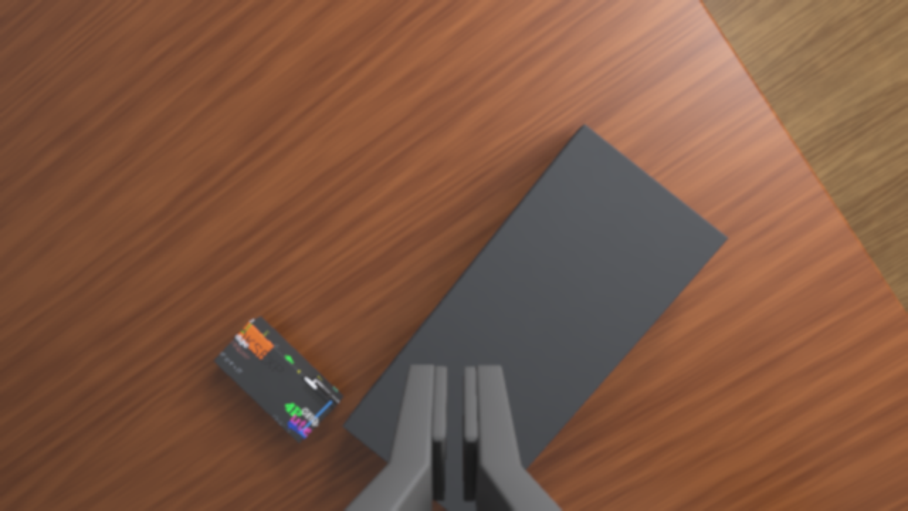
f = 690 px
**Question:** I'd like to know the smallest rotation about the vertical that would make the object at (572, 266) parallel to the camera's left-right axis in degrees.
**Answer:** 52 deg

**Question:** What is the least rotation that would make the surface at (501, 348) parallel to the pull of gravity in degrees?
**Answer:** 90 deg

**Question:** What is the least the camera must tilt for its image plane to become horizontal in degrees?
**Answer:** 10 deg

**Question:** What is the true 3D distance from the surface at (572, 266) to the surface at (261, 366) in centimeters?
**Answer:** 22.1 centimetres

